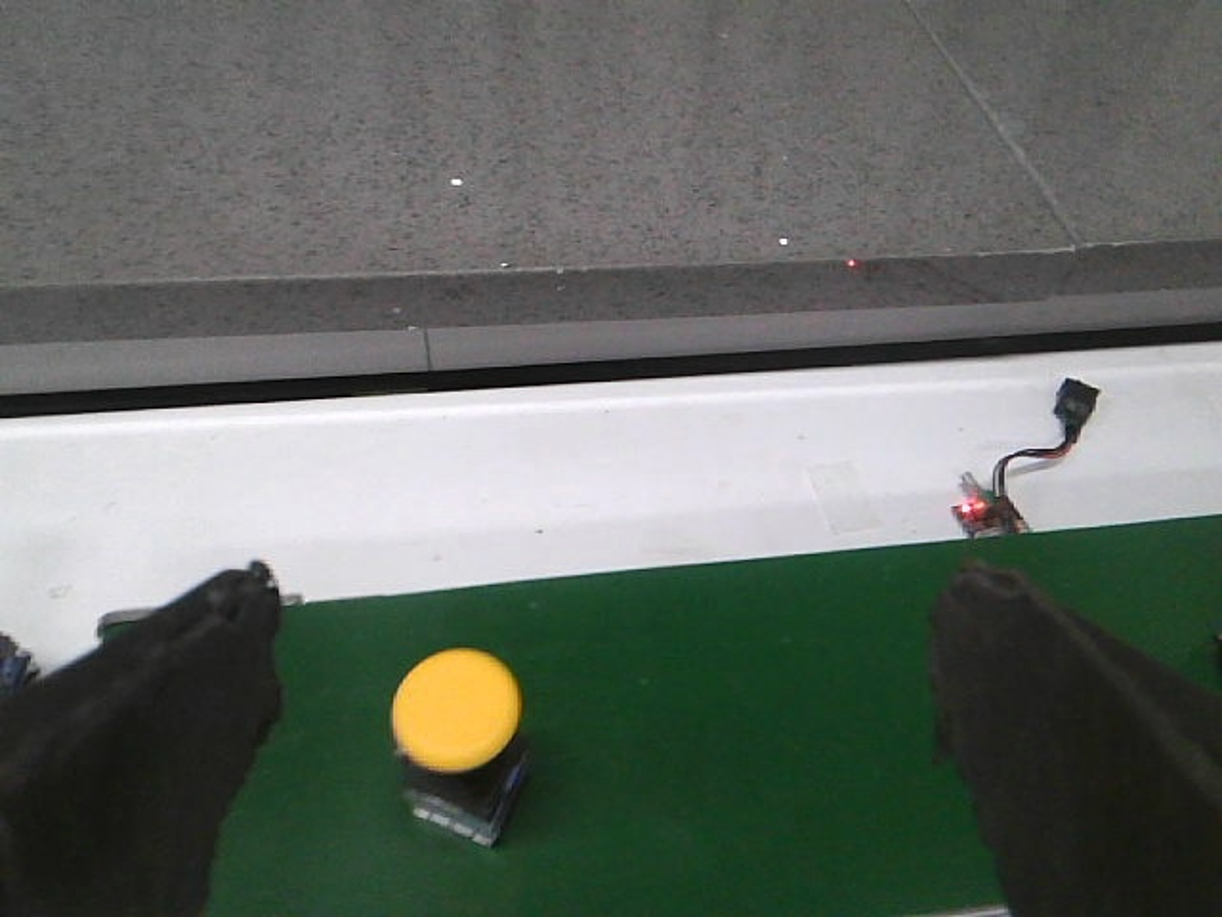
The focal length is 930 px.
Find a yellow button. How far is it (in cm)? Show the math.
Pixel: (455, 711)
Endpoints: (392, 709), (520, 709)
Apparent span = 520 - 392 = 128 px
True span ≈ 3.7 cm
Distance from the camera = focal length · true span / apparent span = 930 · 3.7 / 128 = 26.9 cm
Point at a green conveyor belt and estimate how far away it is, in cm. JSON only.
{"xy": [728, 726], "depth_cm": 36.3}
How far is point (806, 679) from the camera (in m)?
0.38
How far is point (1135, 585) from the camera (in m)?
0.41
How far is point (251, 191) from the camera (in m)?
0.52
